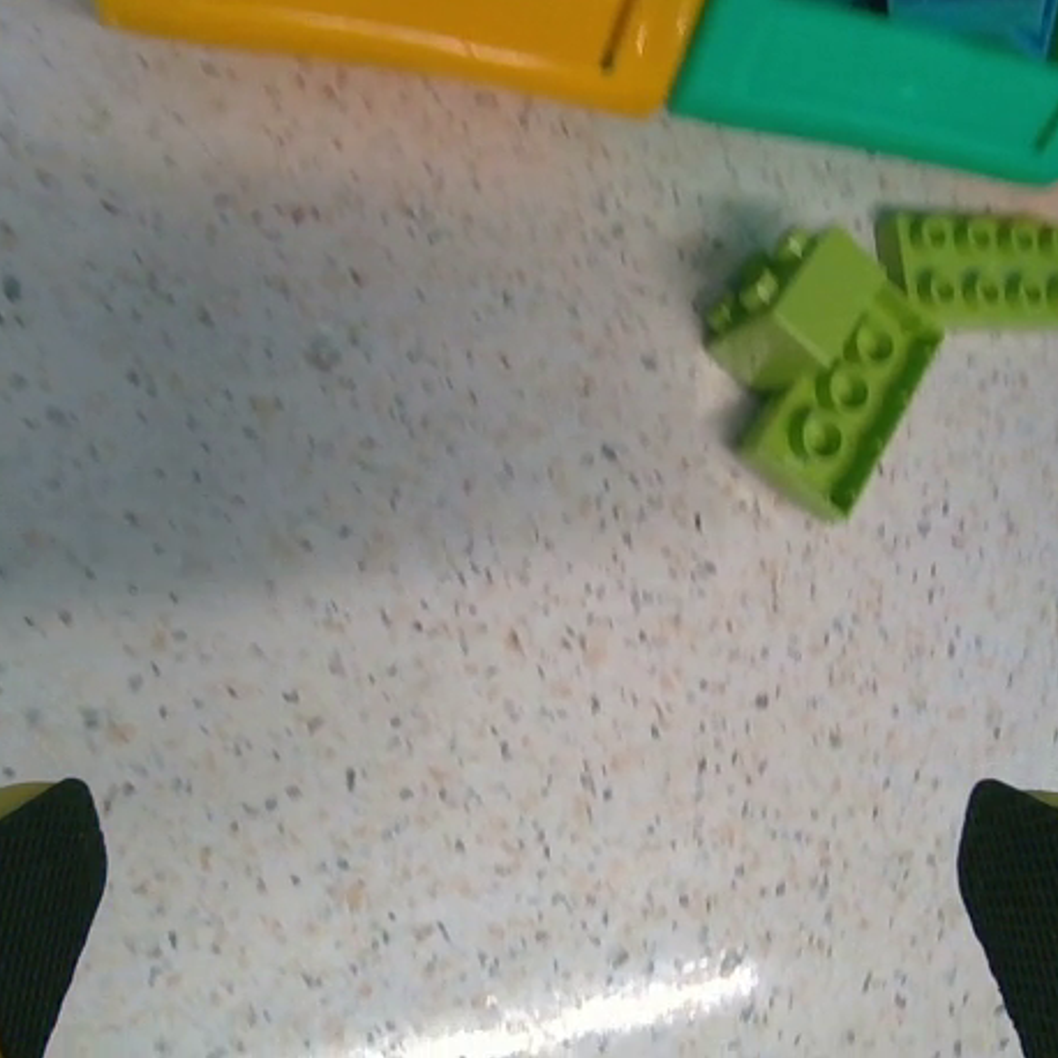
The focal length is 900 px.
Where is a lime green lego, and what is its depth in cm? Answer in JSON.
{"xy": [973, 269], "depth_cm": 25.4}
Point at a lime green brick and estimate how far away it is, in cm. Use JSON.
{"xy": [793, 303], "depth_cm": 20.7}
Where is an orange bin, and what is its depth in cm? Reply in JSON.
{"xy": [583, 26], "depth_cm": 19.0}
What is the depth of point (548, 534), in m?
0.215
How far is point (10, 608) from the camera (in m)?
0.177
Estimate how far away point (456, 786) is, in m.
0.201
